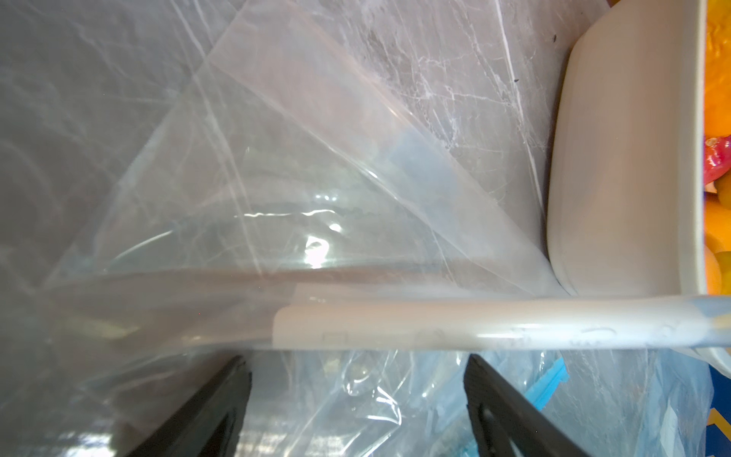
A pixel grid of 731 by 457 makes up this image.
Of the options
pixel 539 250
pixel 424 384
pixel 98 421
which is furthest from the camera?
pixel 539 250

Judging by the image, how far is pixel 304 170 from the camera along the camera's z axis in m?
0.11

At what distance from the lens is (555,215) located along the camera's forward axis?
0.635ft

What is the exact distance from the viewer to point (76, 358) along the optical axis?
2.98 inches

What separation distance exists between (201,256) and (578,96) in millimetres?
272

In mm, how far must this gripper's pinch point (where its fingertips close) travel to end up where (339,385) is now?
29

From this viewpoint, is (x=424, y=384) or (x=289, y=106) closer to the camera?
(x=289, y=106)

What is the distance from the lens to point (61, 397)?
74 millimetres

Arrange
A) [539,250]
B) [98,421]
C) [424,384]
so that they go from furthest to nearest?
[539,250]
[424,384]
[98,421]

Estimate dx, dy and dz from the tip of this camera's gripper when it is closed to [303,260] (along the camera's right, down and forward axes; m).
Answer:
(-0.024, -0.036, 0.014)

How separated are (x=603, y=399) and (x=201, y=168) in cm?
38.8

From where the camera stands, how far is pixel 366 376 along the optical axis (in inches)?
4.86

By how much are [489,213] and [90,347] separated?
200 millimetres

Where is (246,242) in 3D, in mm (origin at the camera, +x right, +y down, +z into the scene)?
(-43, 7, 99)

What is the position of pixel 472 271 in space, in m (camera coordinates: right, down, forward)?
(0.073, 0.028, 0.163)

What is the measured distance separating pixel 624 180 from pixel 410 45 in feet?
0.49

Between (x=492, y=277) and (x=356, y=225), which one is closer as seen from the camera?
(x=356, y=225)

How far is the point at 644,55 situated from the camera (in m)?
0.16

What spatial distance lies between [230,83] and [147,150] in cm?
3.7

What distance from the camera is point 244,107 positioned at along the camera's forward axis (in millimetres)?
100

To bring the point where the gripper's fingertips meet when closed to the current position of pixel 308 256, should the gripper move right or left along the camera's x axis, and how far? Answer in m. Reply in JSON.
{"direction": "left", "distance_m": 0.021}

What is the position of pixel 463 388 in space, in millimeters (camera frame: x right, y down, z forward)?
(64, 94, 156)

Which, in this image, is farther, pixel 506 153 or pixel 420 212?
pixel 506 153

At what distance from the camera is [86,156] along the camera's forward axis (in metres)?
0.08

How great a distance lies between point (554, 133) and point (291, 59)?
0.23 metres

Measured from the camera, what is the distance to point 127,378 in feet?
0.27

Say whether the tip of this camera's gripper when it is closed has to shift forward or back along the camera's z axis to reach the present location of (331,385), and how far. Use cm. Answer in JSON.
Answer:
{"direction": "forward", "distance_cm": 1.9}
